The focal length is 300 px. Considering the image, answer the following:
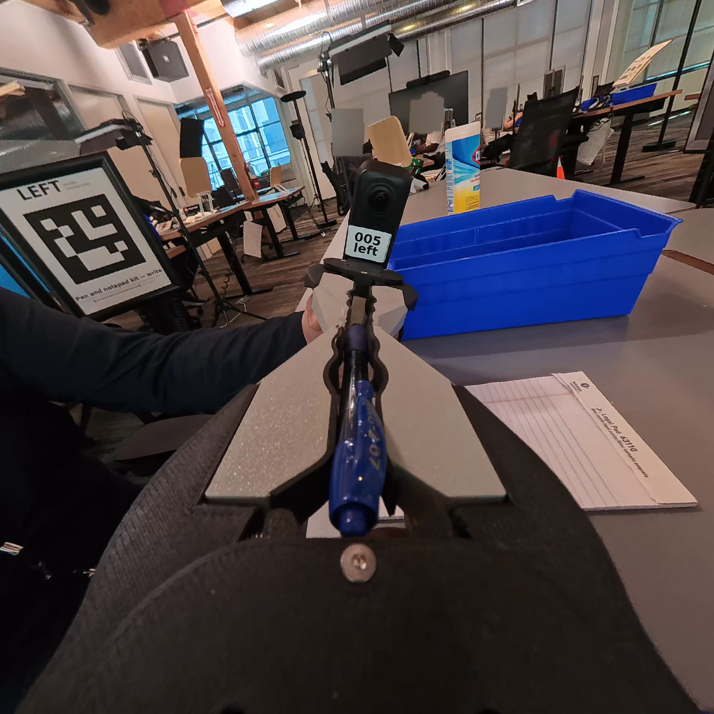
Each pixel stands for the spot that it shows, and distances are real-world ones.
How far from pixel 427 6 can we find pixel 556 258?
6.76 metres

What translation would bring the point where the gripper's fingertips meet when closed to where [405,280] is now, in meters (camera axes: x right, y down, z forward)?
(0.056, -0.072, 0.188)

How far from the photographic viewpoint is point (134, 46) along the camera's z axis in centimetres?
418.9

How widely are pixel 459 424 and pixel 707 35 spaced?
24.660 feet

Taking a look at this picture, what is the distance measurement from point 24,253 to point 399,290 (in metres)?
0.84

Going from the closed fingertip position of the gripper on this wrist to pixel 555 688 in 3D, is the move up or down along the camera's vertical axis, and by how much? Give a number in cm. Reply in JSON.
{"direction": "down", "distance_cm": 5.7}

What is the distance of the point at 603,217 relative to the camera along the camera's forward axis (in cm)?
38.2

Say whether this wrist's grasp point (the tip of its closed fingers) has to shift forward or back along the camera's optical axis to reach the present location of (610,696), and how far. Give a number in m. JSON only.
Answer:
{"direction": "back", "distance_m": 0.115}

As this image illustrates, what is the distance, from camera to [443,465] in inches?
2.78

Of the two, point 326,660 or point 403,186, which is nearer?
point 326,660

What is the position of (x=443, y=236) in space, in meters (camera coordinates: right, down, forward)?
(0.143, -0.199, 0.495)

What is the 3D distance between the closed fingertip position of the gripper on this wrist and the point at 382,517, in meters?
0.15

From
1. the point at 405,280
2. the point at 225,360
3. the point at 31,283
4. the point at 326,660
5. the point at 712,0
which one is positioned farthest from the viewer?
the point at 712,0

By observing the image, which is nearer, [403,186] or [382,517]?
[382,517]

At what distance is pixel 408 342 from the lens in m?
0.40

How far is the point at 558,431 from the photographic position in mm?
241

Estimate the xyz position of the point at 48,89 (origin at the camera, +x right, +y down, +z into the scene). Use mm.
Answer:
(-3403, -2960, 3309)

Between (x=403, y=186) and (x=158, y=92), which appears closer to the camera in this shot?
(x=403, y=186)

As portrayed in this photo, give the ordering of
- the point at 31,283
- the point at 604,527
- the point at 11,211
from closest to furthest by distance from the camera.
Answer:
the point at 604,527 < the point at 11,211 < the point at 31,283

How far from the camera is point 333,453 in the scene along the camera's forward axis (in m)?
0.07

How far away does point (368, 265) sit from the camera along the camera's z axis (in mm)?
280

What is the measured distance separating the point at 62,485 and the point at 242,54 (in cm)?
666.8

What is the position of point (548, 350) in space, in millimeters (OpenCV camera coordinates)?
(206, -7, 322)

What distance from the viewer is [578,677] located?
3.9cm

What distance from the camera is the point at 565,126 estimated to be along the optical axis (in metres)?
1.78

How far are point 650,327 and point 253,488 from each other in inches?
16.64

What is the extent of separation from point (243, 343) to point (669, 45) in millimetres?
7432
